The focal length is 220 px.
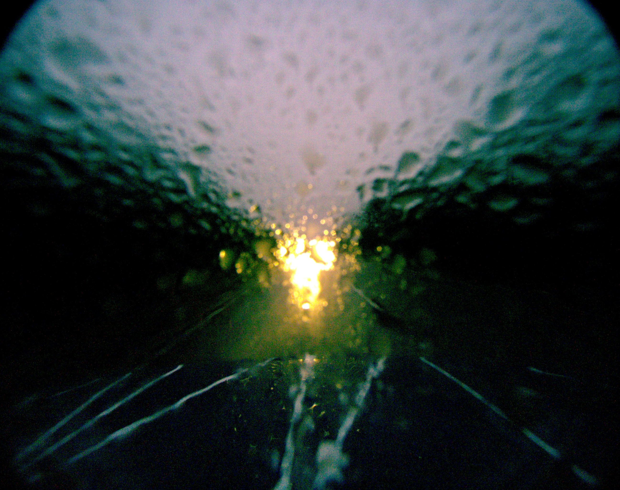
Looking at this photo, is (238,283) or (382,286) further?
(238,283)

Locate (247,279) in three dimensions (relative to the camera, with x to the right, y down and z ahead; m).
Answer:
(-3.23, 1.65, 11.10)

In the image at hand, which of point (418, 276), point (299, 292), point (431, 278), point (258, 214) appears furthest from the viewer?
point (258, 214)

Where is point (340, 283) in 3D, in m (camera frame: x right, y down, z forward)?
(1.22, 1.51, 9.13)

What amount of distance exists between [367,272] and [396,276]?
192cm

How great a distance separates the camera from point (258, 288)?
8685 millimetres

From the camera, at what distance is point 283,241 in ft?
174

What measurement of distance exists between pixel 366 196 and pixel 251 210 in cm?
2611

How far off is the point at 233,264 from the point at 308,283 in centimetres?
1360

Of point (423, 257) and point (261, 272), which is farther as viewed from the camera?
point (423, 257)

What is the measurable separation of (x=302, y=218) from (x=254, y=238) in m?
30.1

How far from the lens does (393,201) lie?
96.8 feet

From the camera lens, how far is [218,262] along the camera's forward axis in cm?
1713

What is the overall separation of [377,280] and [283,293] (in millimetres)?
4474

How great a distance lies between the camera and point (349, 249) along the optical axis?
51.9 m

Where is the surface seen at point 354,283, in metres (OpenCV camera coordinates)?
(1.83, 1.53, 9.18)

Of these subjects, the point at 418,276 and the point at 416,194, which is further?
the point at 416,194

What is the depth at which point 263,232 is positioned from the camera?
45.4 meters

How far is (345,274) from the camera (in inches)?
469

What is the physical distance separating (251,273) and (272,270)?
6.86 feet

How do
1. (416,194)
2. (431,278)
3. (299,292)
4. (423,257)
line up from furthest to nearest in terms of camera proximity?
(416,194) > (423,257) > (431,278) > (299,292)

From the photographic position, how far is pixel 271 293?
784 cm

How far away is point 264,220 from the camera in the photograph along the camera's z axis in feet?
166
